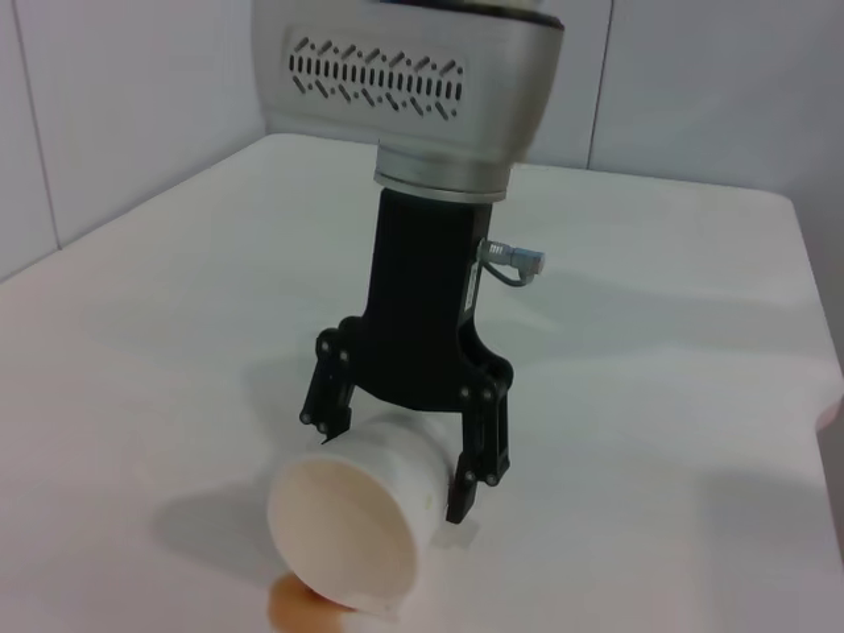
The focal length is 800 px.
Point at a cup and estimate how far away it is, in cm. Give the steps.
Pixel: (350, 529)
Opposite edges: (316, 592), (396, 414)
Apparent size = sqrt((396 - 316)^2 + (592 - 414)^2) = 195 px
True size ≈ 8.1 cm
Depth = focal length * true size / apparent size = 800 * 8.1 / 195 = 33.2 cm
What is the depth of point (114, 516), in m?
0.387
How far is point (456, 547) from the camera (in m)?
0.379
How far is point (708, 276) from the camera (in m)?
0.660
